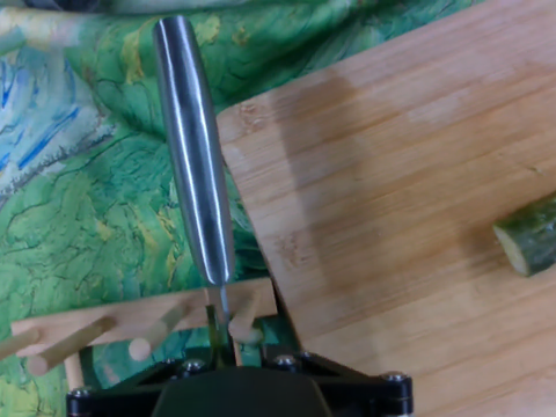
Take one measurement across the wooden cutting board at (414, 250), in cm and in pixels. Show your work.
Physical size ~ 19.3 cm
Endpoints: (414, 31), (414, 378)
Size in the image = 378 - 31 = 347 px
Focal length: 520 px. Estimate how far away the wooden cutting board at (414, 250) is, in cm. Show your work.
Depth = focal length * physical size / size in the image = 520 * 19.3 / 347 = 28.9 cm
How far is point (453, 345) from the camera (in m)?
0.29
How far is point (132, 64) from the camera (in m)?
0.28
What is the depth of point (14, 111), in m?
0.32
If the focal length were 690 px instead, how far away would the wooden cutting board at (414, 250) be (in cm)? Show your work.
Depth = focal length * physical size / size in the image = 690 * 19.3 / 347 = 38.4 cm
